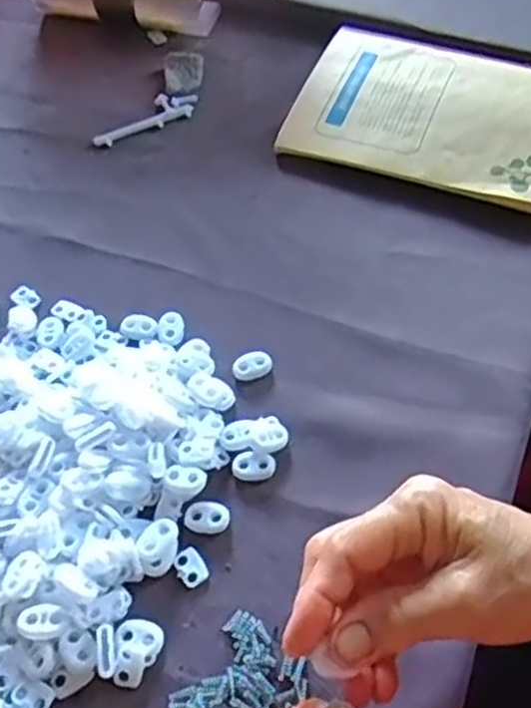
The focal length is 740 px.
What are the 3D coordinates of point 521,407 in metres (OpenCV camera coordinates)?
(0.142, 0.029, 0.396)

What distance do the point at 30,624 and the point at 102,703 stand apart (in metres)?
0.048

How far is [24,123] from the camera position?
1.883 feet

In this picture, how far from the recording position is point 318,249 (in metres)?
0.477

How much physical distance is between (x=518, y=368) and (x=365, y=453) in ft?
0.332

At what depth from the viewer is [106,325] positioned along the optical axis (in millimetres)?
462

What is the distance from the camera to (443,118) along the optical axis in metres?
0.506

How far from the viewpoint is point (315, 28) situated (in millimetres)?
587

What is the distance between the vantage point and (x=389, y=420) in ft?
1.329

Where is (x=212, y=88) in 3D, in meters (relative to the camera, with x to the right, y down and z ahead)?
(-0.041, -0.210, 0.576)

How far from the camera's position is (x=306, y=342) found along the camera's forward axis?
1.442 feet

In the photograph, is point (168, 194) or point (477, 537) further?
point (168, 194)

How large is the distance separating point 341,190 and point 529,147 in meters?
0.132

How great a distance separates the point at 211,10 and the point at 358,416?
0.393 m

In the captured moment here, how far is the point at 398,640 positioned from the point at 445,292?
228mm

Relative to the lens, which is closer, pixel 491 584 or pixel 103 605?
pixel 491 584

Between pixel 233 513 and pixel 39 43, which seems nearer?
pixel 233 513

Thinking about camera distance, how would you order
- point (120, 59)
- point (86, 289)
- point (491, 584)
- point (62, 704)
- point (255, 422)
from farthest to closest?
point (120, 59), point (86, 289), point (255, 422), point (62, 704), point (491, 584)

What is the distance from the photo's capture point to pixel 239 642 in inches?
13.85

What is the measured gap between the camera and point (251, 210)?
0.503 m

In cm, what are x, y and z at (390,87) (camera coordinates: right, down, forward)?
(9.4, -19.8, 53.0)

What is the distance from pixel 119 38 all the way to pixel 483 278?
37.8 cm

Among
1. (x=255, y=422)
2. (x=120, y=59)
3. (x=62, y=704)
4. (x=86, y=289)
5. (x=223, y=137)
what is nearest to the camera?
(x=62, y=704)
